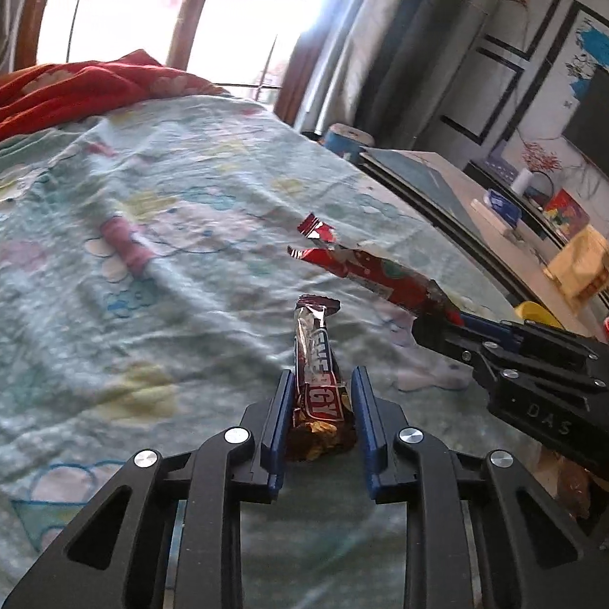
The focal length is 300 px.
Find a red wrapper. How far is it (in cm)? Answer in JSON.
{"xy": [369, 270], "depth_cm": 15.2}
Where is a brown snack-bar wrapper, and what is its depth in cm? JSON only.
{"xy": [316, 360], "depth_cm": 12.0}
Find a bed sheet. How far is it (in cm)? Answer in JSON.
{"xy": [78, 292], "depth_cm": 11.4}
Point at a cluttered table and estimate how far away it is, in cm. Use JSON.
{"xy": [539, 219], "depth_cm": 149.4}
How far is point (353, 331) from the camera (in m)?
0.162
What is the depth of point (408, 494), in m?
0.064
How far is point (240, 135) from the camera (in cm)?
28.0
